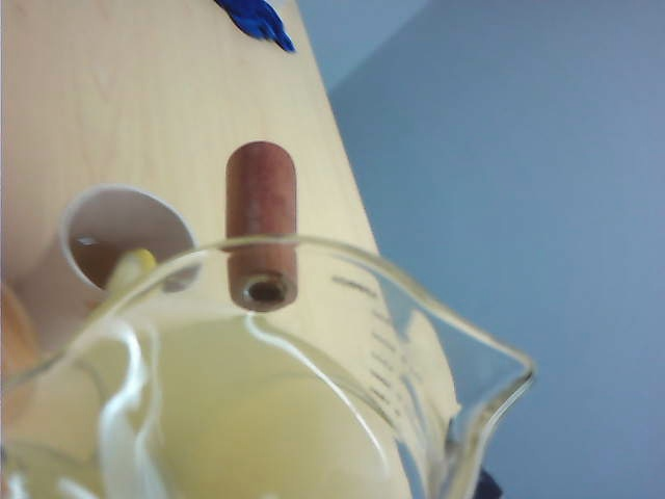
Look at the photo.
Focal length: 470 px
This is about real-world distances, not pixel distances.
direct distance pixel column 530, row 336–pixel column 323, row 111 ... 1.16 m
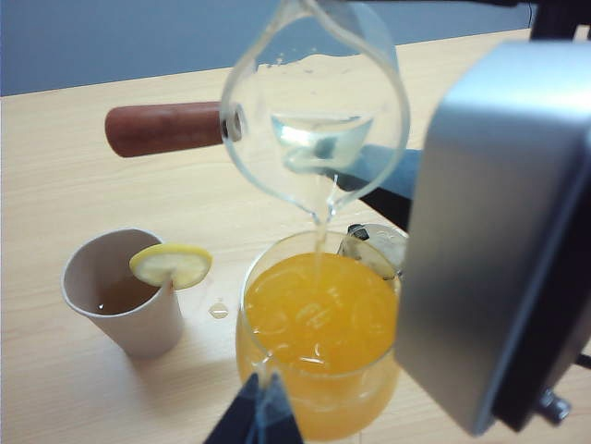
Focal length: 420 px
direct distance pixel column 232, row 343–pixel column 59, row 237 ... 0.22 m
